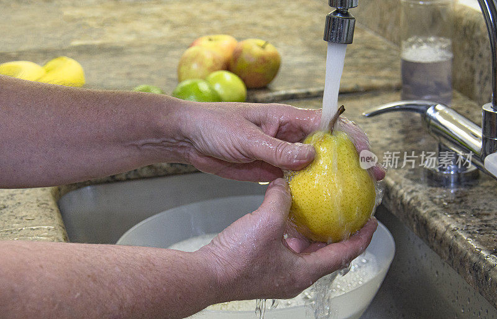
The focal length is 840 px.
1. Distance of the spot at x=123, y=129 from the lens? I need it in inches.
30.8 inches.
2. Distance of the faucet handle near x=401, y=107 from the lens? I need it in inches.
33.8 inches.
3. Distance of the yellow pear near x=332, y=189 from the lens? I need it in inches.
28.0 inches.
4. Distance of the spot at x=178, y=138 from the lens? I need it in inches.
31.4 inches.
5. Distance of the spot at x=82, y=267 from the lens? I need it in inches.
24.1 inches.
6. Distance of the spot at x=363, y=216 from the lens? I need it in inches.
28.6 inches.
